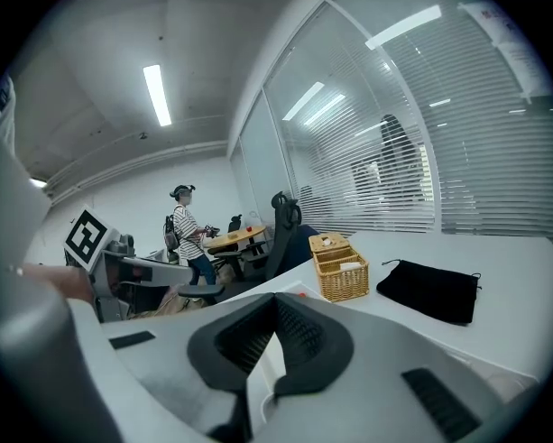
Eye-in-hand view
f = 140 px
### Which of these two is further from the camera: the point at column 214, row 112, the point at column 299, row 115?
point at column 214, row 112

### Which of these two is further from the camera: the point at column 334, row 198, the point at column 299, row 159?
point at column 299, row 159

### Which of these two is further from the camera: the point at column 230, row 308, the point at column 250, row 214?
point at column 250, row 214

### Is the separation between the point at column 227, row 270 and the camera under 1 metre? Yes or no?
No.

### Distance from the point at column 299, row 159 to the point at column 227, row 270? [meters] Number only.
2.340

